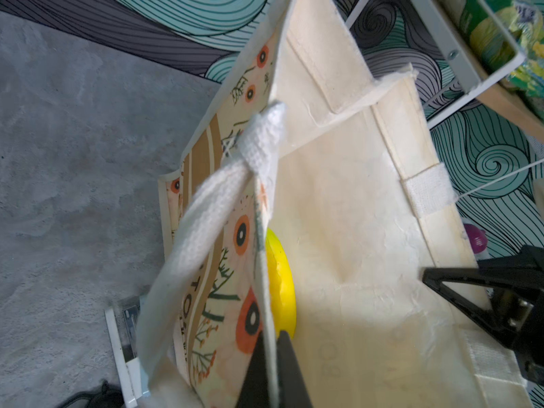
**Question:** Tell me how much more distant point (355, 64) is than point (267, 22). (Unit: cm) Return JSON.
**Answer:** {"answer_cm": 2.9}

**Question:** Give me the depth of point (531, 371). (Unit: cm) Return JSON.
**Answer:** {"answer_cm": 17.4}

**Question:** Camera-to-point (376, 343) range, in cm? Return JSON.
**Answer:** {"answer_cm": 26.1}

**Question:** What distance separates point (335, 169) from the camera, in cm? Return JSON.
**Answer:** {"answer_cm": 24.8}

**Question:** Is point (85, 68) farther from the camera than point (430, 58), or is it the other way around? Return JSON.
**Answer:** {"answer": "point (430, 58)"}

